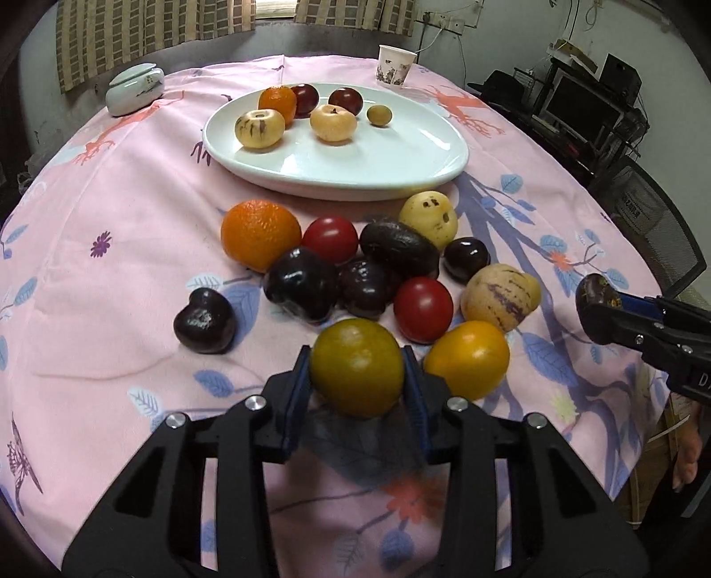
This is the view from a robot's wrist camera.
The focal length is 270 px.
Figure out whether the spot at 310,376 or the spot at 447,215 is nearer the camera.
the spot at 310,376
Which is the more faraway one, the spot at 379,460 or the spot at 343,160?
the spot at 343,160
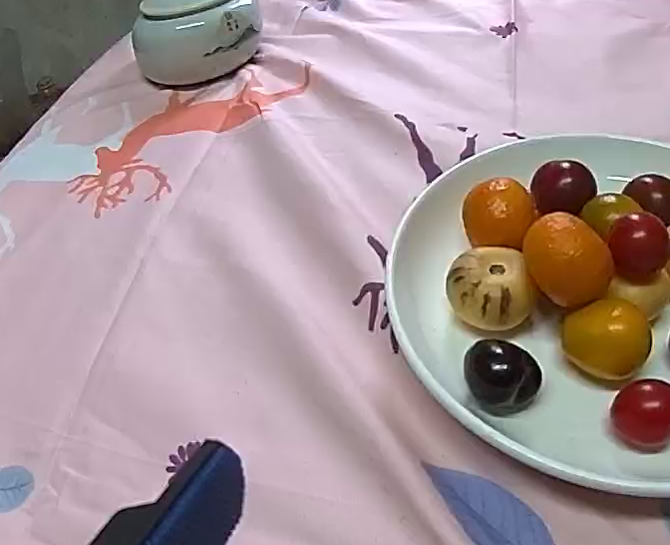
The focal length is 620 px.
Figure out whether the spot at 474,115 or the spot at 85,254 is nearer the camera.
the spot at 85,254
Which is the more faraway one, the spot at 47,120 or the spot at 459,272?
the spot at 47,120
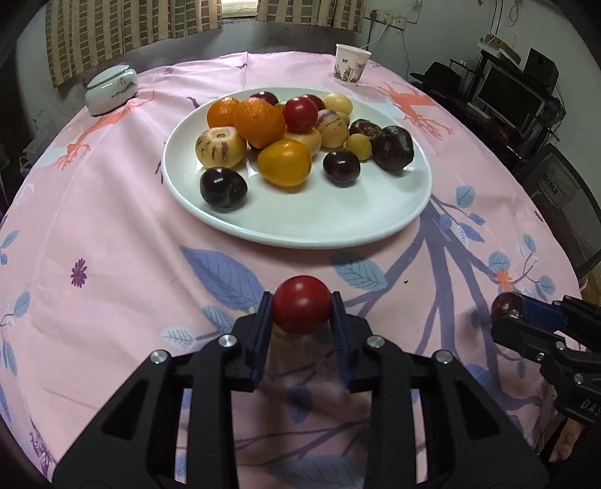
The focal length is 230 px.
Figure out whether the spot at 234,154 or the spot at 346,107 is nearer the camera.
the spot at 234,154
